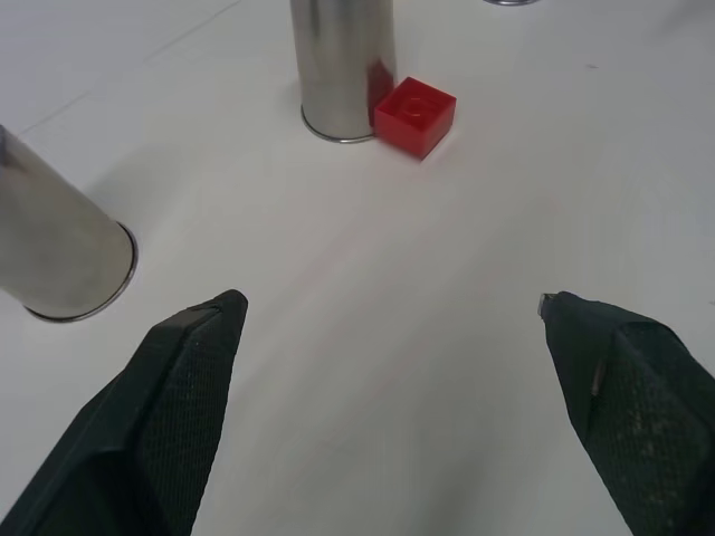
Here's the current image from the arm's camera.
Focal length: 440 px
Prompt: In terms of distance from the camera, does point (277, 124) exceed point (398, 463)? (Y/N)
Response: Y

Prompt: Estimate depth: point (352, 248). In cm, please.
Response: 21.9 centimeters

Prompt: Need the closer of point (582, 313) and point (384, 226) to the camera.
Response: point (582, 313)

